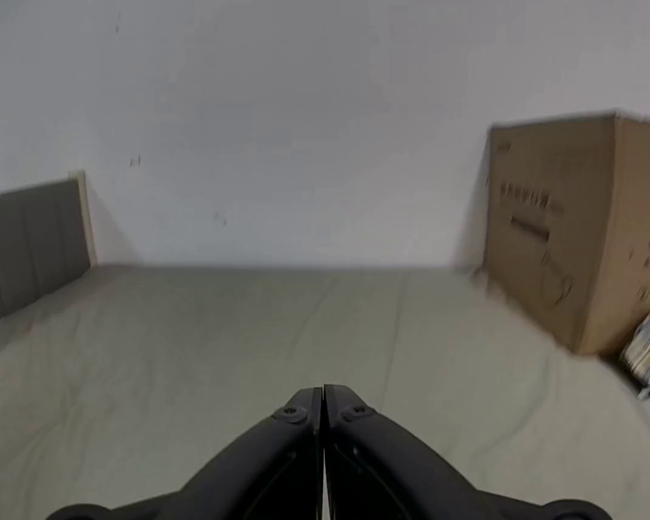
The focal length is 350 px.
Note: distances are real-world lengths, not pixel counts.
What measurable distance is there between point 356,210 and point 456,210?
1.129 ft

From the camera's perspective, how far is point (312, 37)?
0.973 meters

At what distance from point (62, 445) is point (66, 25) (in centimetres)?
156.4

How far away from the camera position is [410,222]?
1.138m

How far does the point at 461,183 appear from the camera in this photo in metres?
1.087

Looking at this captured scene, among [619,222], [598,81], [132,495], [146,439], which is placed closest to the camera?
[132,495]

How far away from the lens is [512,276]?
916mm

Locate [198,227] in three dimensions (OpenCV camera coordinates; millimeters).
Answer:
(-457, -113, 1189)

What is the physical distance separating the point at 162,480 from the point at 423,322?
0.626 meters

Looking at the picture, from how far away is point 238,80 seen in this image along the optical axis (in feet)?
3.371

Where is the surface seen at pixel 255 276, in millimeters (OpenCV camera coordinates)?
(-221, 53, 1092)

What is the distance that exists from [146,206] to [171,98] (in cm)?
40.8

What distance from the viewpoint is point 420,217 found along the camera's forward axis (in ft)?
3.713

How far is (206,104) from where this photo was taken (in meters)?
1.056

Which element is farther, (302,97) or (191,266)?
(191,266)

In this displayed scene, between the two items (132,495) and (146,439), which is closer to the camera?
(132,495)

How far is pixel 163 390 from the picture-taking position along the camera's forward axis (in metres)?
0.535

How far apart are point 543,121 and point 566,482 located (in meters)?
0.769

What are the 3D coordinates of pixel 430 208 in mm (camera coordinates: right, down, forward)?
(356, -170, 1121)

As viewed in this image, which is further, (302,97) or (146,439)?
(302,97)

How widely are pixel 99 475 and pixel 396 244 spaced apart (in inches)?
41.14

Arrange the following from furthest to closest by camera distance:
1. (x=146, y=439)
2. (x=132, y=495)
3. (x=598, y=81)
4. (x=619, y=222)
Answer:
(x=598, y=81)
(x=619, y=222)
(x=146, y=439)
(x=132, y=495)

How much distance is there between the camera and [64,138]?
3.653ft
